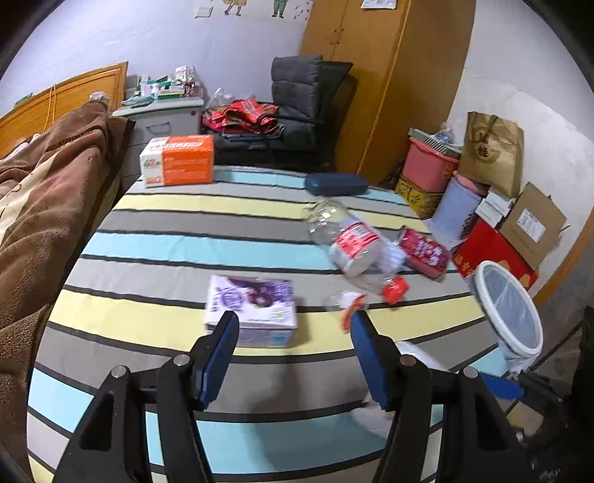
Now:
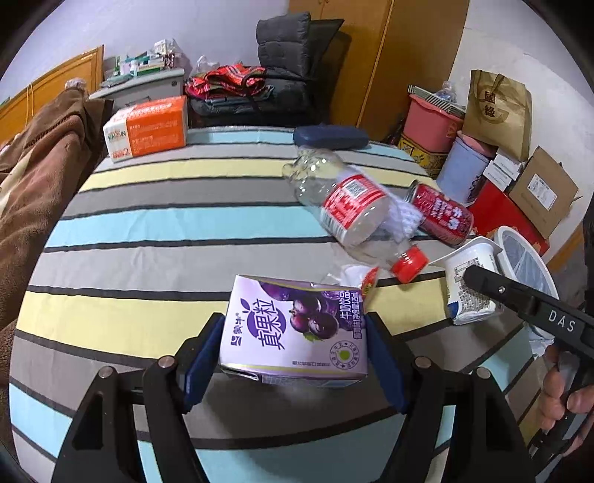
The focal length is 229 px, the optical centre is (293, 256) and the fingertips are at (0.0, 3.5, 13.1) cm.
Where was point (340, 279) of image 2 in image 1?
[340, 301]
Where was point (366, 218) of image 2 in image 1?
[365, 254]
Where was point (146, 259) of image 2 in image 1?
[187, 276]
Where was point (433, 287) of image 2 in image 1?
[414, 310]
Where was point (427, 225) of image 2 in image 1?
[412, 262]
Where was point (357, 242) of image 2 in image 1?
[358, 272]
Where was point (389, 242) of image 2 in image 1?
[380, 275]
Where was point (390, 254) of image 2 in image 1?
[381, 282]
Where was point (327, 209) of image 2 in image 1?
[337, 244]
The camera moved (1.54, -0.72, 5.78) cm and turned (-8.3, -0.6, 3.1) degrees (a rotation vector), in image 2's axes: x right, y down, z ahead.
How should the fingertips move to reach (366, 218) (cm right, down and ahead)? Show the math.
Match in image 1: (365, 254)
Lens distortion: small
Without the rotation = (365, 254) rotated by (8.3, 0.6, -3.1) degrees = (367, 216)
Parallax in y = 216 - 218 = -2 px, too small to triangulate
Depth by eye ≈ 16.6 cm
Right of the camera ≈ 5.5 cm
Down from the camera ≈ -2.9 cm
From the fingertips = (right, down, depth) - fingertips = (5.5, -2.9, 16.6) - (0.0, 3.5, 13.1) = (5.5, -6.4, 3.5) cm
Would the fingertips close on that exact spot? no
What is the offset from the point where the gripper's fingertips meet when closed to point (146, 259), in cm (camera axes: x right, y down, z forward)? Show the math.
Match in image 1: (187, 276)
Lens distortion: too large to triangulate
Depth by eye ≈ 16.2 cm
Right of the camera ≈ -12.3 cm
Down from the camera ≈ 0.2 cm
From the fingertips = (right, down, depth) - fingertips = (-12.3, 0.2, 16.2) - (0.0, 3.5, 13.1) = (-12.3, -3.3, 3.1) cm
Would the fingertips close on that exact spot? no
